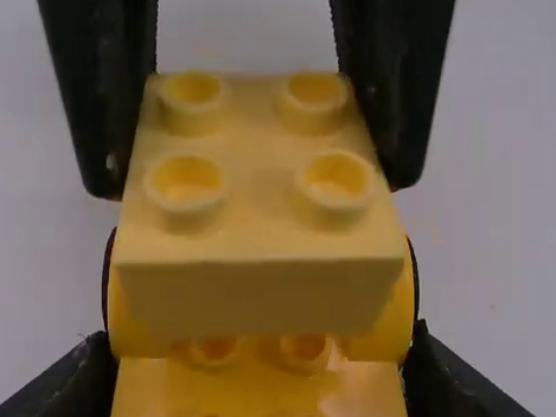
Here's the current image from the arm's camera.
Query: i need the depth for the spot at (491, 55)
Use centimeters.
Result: 17.8
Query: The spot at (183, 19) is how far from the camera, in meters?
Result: 0.180
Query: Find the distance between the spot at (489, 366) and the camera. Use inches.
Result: 4.3
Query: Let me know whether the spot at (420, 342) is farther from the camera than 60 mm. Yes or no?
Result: yes
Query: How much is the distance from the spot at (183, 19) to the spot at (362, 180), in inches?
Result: 5.9
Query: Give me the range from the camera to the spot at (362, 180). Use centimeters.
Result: 5.7
